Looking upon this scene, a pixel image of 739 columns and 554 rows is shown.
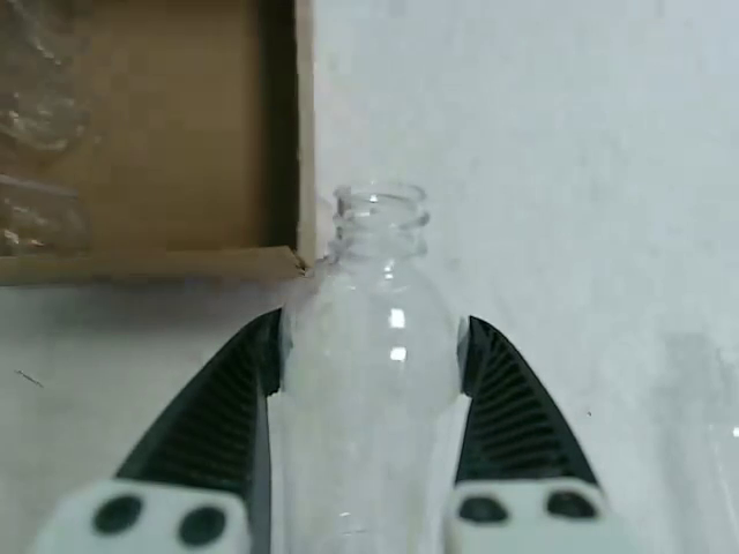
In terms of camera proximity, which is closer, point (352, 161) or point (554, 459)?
point (554, 459)

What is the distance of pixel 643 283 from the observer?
8.88 inches

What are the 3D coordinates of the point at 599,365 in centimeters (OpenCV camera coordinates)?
(9.3, 3.7, 22.2)

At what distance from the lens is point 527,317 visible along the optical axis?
22.5 cm

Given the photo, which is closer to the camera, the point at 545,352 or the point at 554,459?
the point at 554,459

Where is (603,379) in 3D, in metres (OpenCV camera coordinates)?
(0.094, 0.043, 0.221)

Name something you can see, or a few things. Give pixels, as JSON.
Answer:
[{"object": "cardboard box", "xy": [301, 139]}]

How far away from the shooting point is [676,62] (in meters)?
0.240

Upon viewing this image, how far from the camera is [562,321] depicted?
0.225 metres

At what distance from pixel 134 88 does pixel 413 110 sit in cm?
13.3

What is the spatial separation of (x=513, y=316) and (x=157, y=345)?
157 mm

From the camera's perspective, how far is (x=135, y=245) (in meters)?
0.238

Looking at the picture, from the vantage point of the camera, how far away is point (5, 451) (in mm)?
225

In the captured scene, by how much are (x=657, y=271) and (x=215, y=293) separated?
19.5 cm

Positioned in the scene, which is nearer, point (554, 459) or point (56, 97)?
point (554, 459)

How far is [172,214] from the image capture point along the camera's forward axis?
239mm

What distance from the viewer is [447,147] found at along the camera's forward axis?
0.787 ft

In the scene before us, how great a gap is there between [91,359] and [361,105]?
0.168 metres
